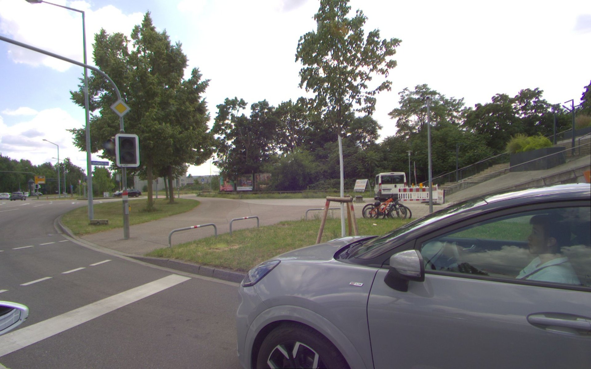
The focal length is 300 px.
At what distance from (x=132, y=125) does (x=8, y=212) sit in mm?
9834

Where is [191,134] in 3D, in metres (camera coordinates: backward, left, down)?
(-17.99, 6.22, -3.17)

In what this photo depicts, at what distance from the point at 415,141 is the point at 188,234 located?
38.8 m

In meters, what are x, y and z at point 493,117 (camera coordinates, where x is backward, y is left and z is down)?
(-37.59, -24.62, -8.74)

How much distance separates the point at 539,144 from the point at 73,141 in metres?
28.4

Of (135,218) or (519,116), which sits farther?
(519,116)

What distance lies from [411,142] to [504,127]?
11.3m

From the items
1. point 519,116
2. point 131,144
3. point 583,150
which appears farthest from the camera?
point 519,116

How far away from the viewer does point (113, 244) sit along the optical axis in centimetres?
867

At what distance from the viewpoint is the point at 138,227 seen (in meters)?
11.9

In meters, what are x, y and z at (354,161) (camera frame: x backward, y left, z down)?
(-43.99, -8.57, -4.05)

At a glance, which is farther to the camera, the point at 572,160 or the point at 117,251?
the point at 572,160

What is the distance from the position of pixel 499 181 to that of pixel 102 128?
2485 centimetres

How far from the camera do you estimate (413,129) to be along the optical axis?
47382mm

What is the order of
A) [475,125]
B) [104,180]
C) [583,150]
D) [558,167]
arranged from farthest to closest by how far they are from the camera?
[104,180], [475,125], [583,150], [558,167]

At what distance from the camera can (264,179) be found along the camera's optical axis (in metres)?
49.4

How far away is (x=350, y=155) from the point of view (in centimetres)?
4498

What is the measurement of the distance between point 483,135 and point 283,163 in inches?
1100

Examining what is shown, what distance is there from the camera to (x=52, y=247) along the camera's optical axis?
27.5 feet

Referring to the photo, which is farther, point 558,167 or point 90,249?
point 558,167

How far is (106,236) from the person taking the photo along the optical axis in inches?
401

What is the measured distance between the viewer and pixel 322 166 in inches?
1862

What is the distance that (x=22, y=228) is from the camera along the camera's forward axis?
12.2m
